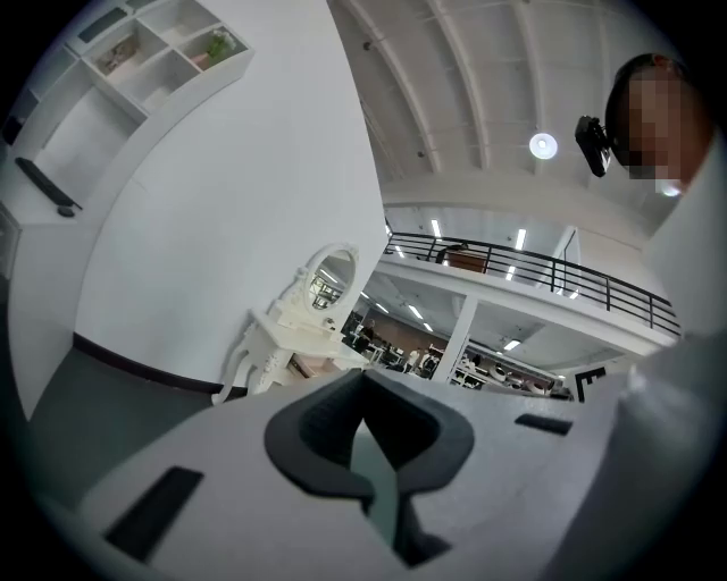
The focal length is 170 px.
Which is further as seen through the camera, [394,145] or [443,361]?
[394,145]

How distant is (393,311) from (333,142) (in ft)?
21.325

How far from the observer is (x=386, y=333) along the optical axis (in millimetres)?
7121

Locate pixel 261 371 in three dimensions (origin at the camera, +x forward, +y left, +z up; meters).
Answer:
(0.730, 0.501, -0.427)

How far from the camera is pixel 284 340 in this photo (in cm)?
80.2

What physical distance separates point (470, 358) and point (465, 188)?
4.281 meters

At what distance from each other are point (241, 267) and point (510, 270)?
4.400m

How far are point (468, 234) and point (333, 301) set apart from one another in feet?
19.509

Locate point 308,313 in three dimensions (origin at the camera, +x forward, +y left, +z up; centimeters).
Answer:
(132.4, 43.1, -22.0)

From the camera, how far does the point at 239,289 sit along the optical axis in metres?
0.920

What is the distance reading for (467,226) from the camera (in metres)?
5.181

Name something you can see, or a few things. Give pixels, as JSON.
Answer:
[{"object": "table", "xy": [291, 338]}]

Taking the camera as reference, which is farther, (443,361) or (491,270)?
(491,270)

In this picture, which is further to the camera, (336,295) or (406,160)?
(406,160)

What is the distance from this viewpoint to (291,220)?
1.061 metres

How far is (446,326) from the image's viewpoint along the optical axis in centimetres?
582.7

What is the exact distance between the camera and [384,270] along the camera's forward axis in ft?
13.934

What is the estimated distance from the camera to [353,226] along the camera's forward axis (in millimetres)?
1516
